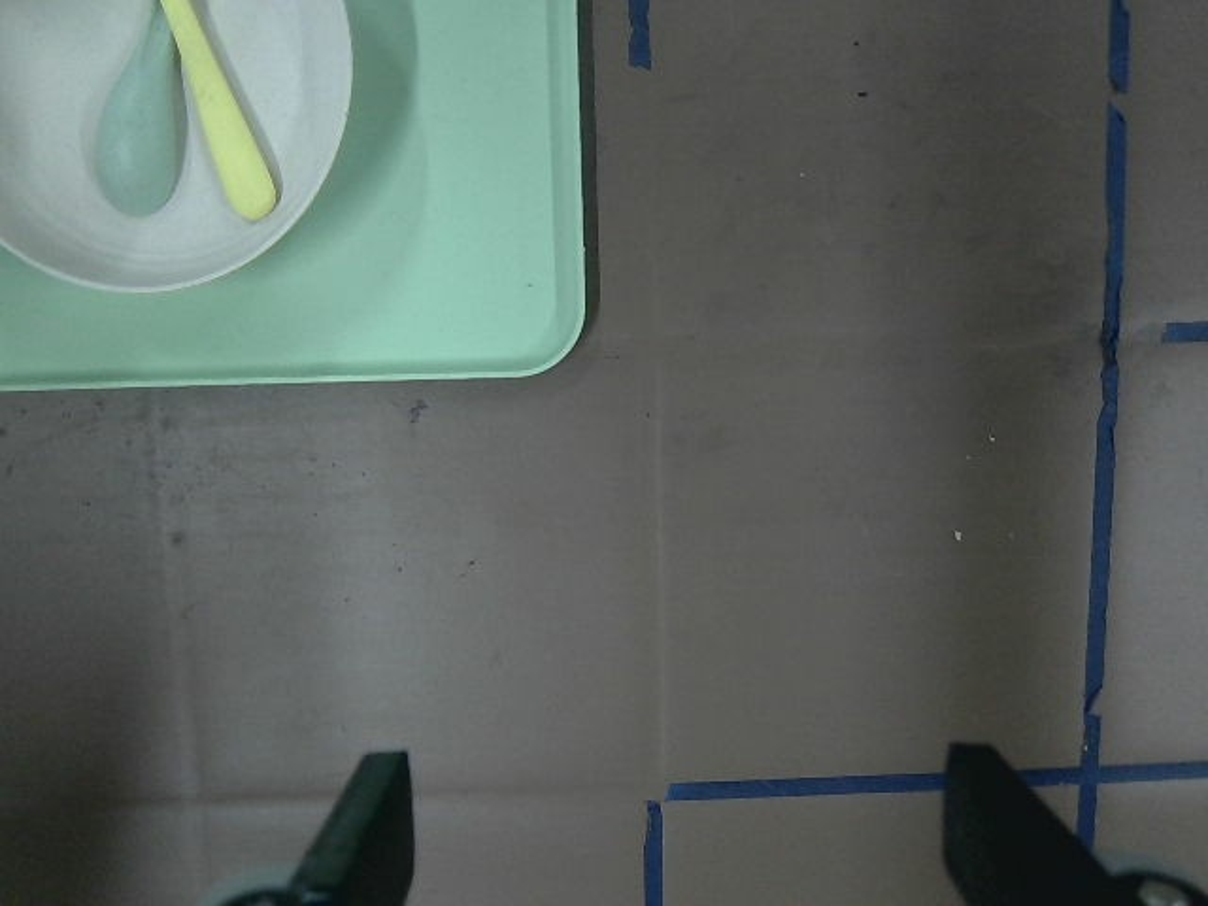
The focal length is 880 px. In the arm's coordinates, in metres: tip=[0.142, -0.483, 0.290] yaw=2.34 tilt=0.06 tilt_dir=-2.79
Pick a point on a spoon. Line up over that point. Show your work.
Spoon: at (140, 140)
Spot straight below the gripper: (619, 533)
Offset right in the picture ≈ -0.227 m
Offset up in the picture ≈ 0.200 m
Picture right, in the arm's axes = (cos(yaw), sin(yaw)) = (cos(2.34), sin(2.34)) = (-0.696, 0.718)
Picture up, in the arm's axes = (-sin(yaw), cos(yaw)) = (-0.718, -0.696)
Move = offset right · picture right + offset up · picture up = -0.227 · (-0.696, 0.718) + 0.200 · (-0.718, -0.696) = (0.014, -0.302) m
Target = tip + move = (0.142, -0.483) + (0.014, -0.302) = (0.156, -0.785) m
Distance to move = √(0.014² + (-0.302)²) = 0.302 m
Lined up before the move (within 0.02 m)? 0.302 ≥ 0.02, so no
